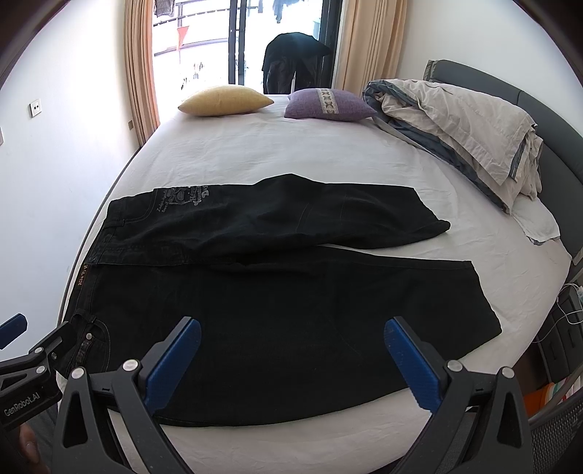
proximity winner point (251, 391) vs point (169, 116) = point (251, 391)
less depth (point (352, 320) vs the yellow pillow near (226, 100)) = point (352, 320)
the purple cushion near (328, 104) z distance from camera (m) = 0.830
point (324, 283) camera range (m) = 0.294
